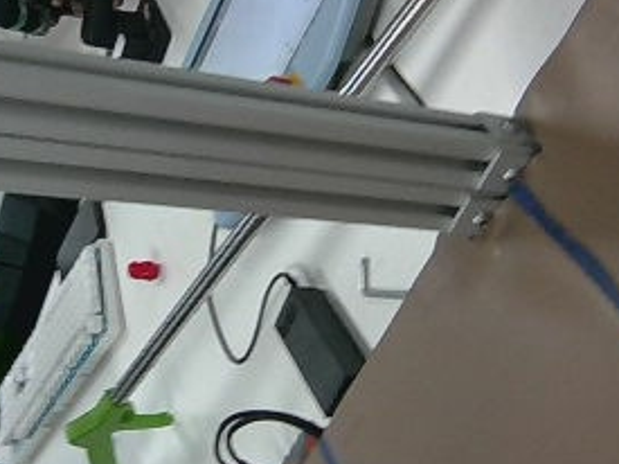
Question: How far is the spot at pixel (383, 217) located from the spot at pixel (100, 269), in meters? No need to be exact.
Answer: 0.76 meters

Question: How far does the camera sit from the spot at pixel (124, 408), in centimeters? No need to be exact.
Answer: 102 centimeters

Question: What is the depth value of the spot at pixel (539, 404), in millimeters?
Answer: 552 millimeters

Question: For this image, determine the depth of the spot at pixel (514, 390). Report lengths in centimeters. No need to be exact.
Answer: 57 centimeters

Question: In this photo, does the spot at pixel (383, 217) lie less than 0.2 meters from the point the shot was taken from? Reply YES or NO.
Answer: NO

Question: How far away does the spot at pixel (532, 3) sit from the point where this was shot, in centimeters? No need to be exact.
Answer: 69 centimeters

